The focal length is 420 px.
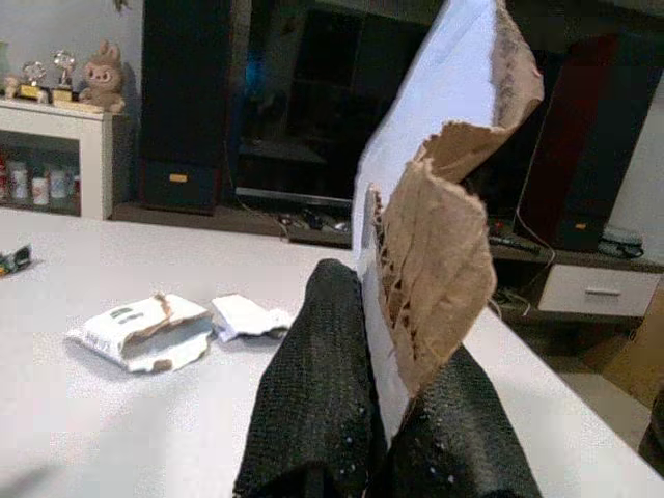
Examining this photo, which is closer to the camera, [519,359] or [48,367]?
[48,367]

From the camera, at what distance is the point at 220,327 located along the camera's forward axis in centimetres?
46.1

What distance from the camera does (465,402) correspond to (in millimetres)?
61

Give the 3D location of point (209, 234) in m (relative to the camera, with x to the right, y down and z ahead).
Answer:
(-0.239, -0.018, 0.802)

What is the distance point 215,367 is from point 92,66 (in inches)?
50.69

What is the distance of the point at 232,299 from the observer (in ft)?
1.585

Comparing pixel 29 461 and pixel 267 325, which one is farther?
pixel 267 325

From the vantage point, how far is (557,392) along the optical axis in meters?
0.460

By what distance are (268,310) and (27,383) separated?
25.4 centimetres

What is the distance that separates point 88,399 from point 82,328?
83 millimetres

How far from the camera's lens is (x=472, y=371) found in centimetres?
6.6

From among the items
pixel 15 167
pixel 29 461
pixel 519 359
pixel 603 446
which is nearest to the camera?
pixel 29 461

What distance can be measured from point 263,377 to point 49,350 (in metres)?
0.421

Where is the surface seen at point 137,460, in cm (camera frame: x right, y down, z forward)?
(-13.5, 14.8, 28.5)

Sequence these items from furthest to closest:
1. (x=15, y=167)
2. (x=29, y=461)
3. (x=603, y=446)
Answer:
1. (x=15, y=167)
2. (x=603, y=446)
3. (x=29, y=461)

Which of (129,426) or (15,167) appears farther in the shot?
(15,167)

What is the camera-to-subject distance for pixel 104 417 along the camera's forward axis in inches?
12.57

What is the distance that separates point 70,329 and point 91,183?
0.891m

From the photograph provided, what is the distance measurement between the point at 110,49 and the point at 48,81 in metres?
0.237

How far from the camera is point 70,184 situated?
122.5cm

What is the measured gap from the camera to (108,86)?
1.313 metres

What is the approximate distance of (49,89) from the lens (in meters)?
1.297

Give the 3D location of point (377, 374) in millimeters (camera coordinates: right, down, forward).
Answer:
(6, 19, 63)
